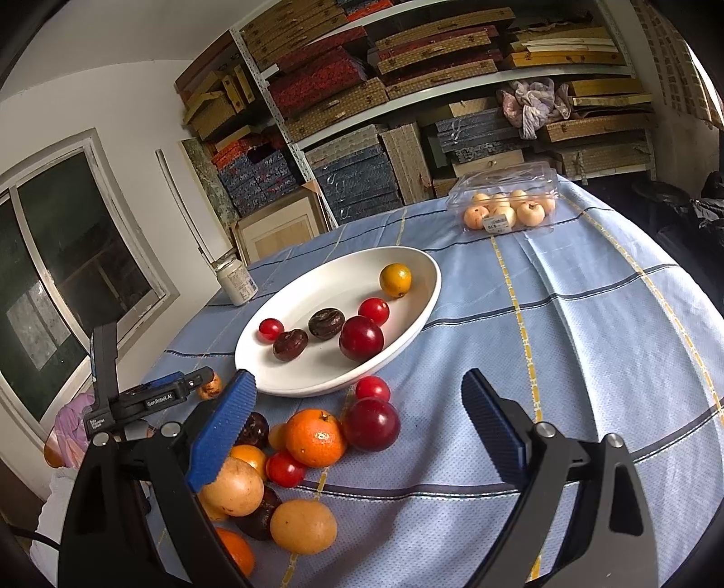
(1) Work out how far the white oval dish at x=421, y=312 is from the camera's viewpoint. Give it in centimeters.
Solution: Roughly 24.6 cm.
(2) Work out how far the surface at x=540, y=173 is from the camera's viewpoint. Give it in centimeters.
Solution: Roughly 30.0 cm.
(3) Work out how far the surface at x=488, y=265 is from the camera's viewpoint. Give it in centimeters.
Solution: Roughly 31.0 cm.
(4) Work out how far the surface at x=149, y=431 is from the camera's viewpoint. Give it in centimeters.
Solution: Roughly 21.0 cm.
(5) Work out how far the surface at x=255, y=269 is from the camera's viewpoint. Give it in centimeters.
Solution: Roughly 71.6 cm.
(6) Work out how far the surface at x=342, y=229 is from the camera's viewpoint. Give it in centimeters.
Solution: Roughly 64.9 cm.
